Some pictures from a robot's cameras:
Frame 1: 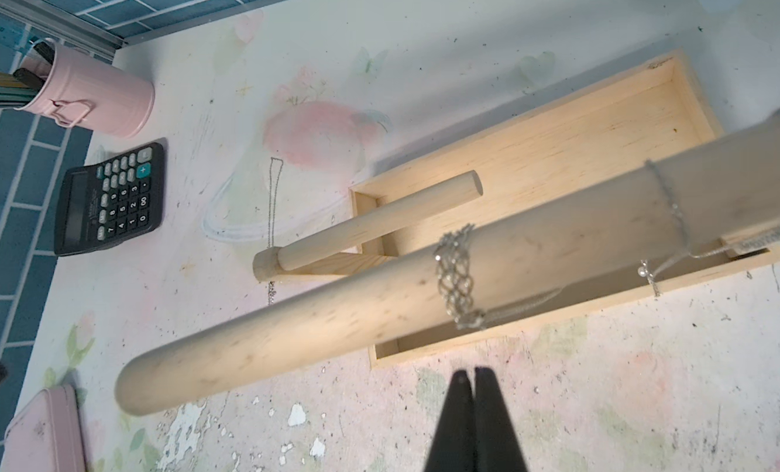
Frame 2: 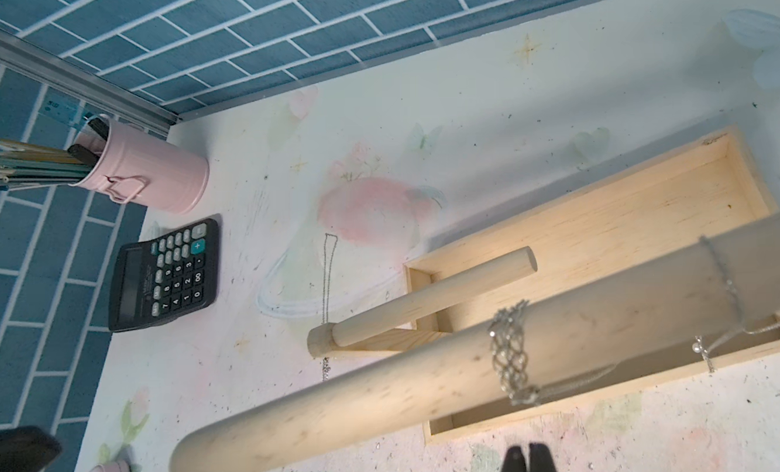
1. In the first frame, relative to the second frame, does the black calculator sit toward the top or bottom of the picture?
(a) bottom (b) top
(b) top
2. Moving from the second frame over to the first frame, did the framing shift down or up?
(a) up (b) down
(b) down
